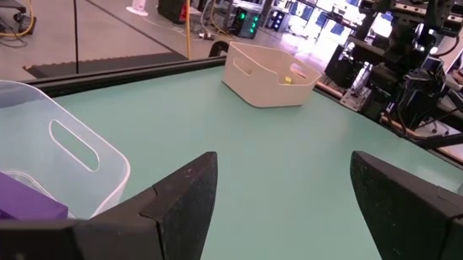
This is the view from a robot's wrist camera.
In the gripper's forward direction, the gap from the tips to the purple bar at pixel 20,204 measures 6.0 cm.
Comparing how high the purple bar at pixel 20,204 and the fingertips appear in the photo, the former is lower.
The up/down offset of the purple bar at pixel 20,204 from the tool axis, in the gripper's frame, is 6.5 cm down.
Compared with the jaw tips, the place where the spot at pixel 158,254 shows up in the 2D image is lower.
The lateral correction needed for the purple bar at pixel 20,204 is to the left.
